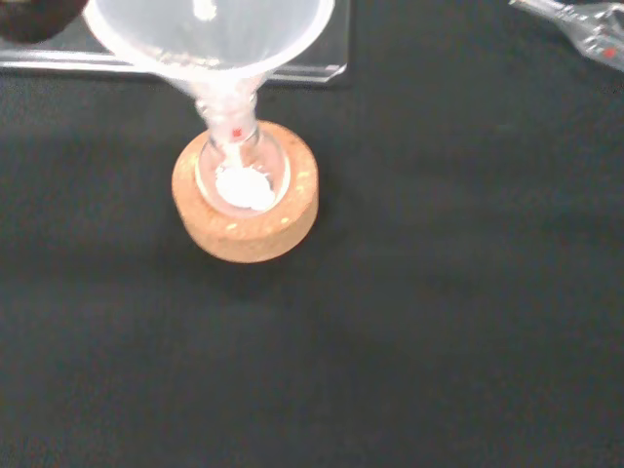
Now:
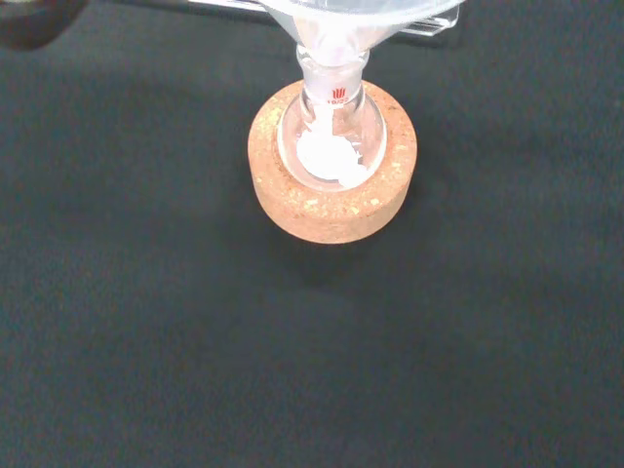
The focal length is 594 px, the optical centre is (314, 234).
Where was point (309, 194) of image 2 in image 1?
[228, 220]
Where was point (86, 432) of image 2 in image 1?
[49, 450]
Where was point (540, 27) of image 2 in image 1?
[418, 64]
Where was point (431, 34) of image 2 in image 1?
[326, 80]
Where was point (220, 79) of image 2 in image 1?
[147, 133]
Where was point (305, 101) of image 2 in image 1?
[213, 143]
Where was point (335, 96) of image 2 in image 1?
[235, 135]
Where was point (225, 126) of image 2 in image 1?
[154, 172]
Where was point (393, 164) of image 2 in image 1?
[297, 187]
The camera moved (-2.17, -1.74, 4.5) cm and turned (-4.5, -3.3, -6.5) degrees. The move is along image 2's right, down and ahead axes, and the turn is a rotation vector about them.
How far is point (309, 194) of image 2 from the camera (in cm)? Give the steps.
In image 1: (228, 220)
Lens distortion: small
Without the rotation = (228, 220) rotated by (4.5, 3.3, 6.5) degrees = (267, 166)
Disparity in x = 267 - 309 = -42 px
Pixels from centre = 267 - 314 = -47 px
Depth = (focal length * move right - pixels from centre * move ahead) / disparity = (594 * (-2.17) - (-47) * 4.5) / (-42) = (-1288.98 - (-211.5)) / (-42) = -1077.48 / (-42) = 25.7 cm
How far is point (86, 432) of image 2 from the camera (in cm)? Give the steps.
In image 1: (49, 450)
Lens distortion: small
Without the rotation = (49, 450) rotated by (4.5, 3.3, 6.5) degrees = (76, 366)
Disparity in y = 366 - 432 = -66 px
Pixels from centre = 366 - 234 = 132 px
Depth = (focal length * move down - pixels from centre * move ahead) / disparity = (594 * (-1.74) - 132 * 4.5) / (-66) = (-1033.56 - 594) / (-66) = -1627.56 / (-66) = 24.7 cm
